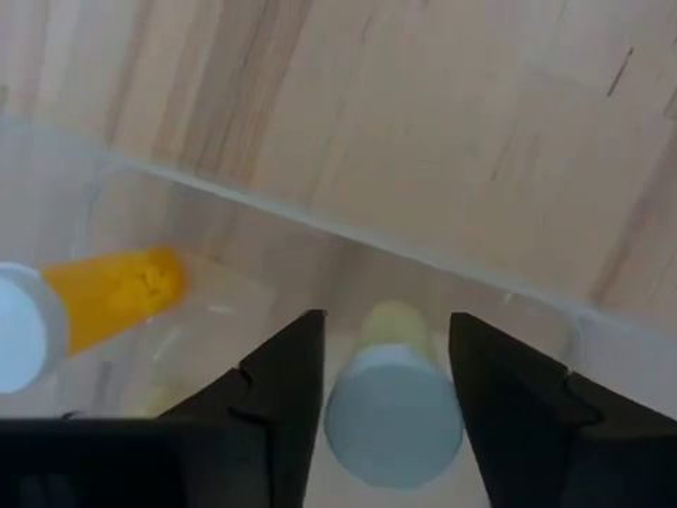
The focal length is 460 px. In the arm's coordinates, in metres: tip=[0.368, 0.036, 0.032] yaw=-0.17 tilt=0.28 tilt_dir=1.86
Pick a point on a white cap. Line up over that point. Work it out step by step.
White cap: pixel (0, 312)
Spot straight below the gripper: (395, 338)
Offset right in the image ~ -0.077 m
Offset up in the image ~ 0.011 m
Image right, in the arm's axes = (cos(yaw), sin(yaw)) = (cos(-0.17), sin(-0.17)) = (0.986, -0.169)
Image up, in the arm's axes = (-sin(yaw), cos(yaw)) = (0.169, 0.986)
Move = offset right * image right + offset up * image up = -0.077 * (0.986, -0.169) + 0.011 * (0.169, 0.986) = (-0.074, 0.024) m
Goal = tip + move = (0.368, 0.036) + (-0.074, 0.024) = (0.294, 0.060) m
Distance to move = sqrt((-0.074)**2 + 0.024**2) = 0.078 m
Lined up to begin with (within 0.02 m)? 0.078 >= 0.02, so no
